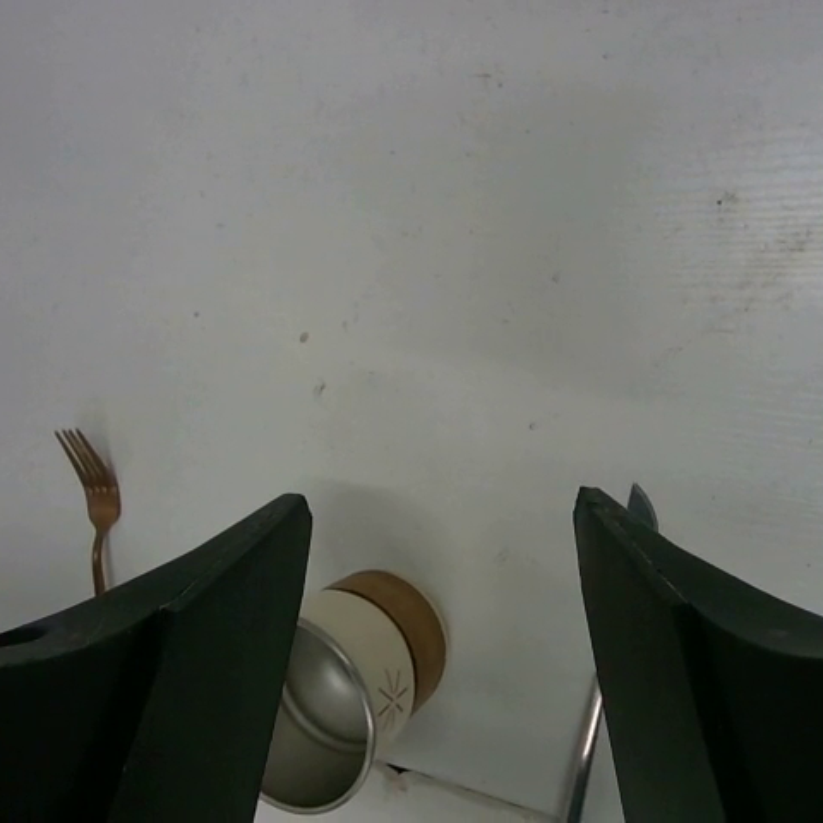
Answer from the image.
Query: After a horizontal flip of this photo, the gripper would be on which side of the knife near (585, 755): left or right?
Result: Right
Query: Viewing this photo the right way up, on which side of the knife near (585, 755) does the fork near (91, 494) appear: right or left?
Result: Left
